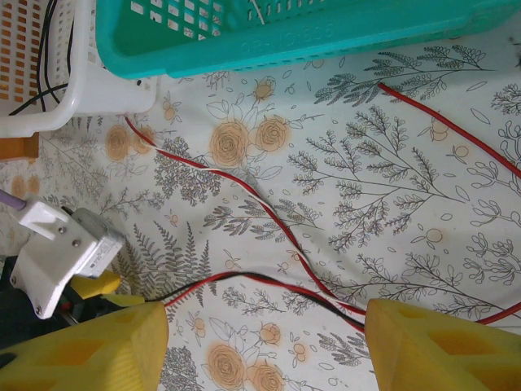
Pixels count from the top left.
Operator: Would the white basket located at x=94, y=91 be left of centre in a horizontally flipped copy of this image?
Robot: no
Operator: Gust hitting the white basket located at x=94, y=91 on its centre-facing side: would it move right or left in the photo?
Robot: left
